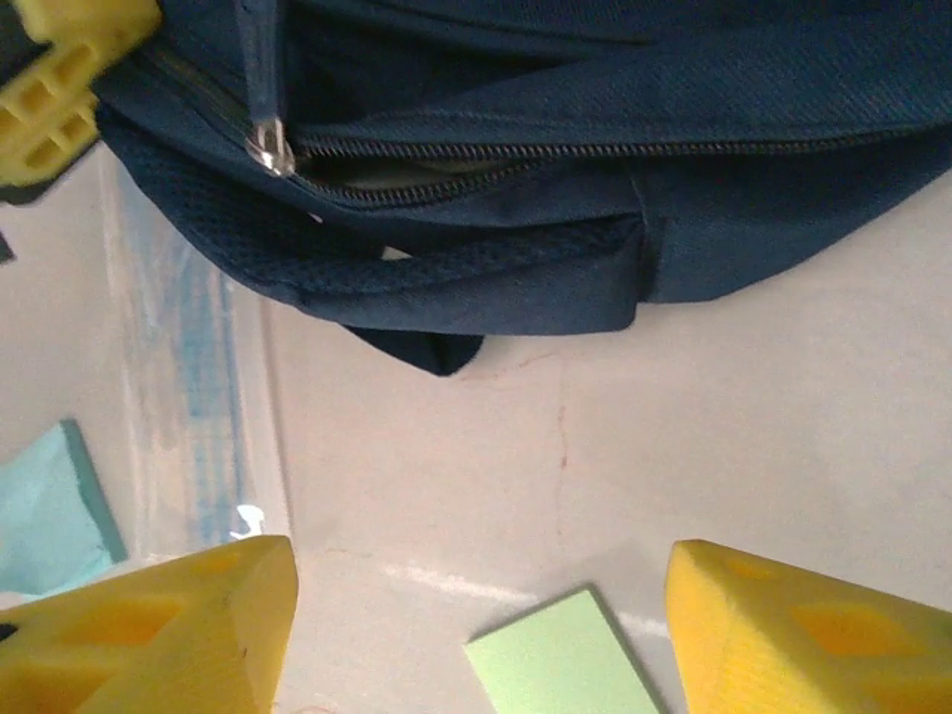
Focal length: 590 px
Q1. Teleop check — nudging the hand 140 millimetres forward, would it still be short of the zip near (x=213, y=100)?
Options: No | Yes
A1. No

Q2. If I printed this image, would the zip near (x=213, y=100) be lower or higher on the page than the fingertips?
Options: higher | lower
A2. higher

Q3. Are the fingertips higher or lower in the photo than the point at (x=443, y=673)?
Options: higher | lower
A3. higher

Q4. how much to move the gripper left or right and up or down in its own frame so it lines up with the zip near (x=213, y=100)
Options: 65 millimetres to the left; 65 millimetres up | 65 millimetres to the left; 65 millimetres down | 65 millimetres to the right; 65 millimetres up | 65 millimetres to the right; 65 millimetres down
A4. 65 millimetres to the left; 65 millimetres up

